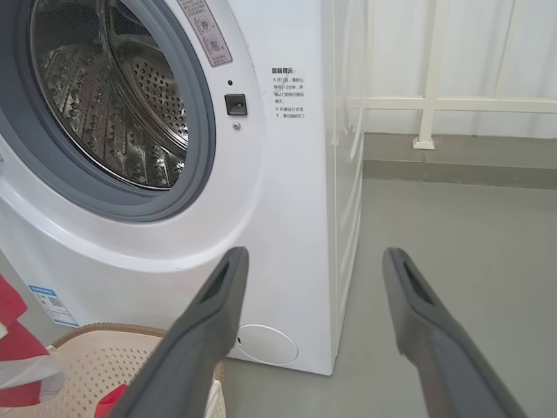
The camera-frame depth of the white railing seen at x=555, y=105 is 1069 millimeters.
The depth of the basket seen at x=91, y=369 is 589 millimeters.
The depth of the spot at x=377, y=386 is 569 millimeters.
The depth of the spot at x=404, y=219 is 1002 millimeters.
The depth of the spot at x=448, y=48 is 1132 millimeters.
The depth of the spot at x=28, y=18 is 487 millimeters.
